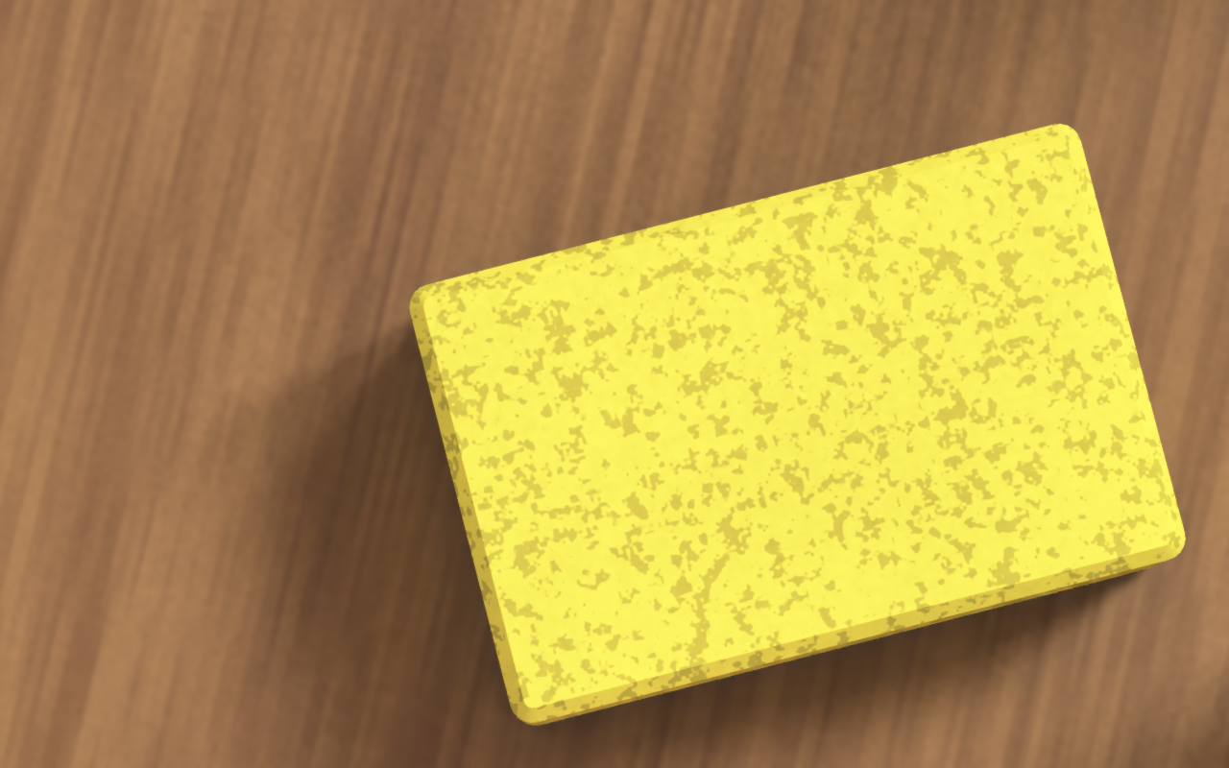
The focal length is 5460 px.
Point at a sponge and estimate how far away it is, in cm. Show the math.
Pixel: (796, 424)
Opposite edges: (461, 511), (1132, 339)
Apparent size = sqrt((1132 - 461)^2 + (511 - 339)^2) = 693 px
Actual size ≈ 9.6 cm
Distance = focal length * actual size / apparent size = 5460 * 9.6 / 693 = 75.6 cm
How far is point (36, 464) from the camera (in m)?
0.79
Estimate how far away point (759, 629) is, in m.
0.75
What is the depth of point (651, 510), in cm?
75.2
